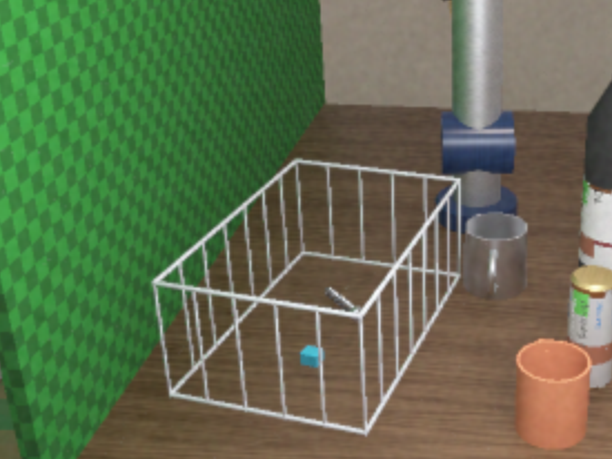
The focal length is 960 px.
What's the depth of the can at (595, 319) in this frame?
1.00 meters
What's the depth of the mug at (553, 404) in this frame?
0.94 meters
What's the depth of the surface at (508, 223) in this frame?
1.27 meters
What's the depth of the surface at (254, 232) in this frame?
1.46 meters
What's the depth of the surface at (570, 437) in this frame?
0.96 meters
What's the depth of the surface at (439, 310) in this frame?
1.22 meters
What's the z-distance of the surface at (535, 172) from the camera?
1.60 meters
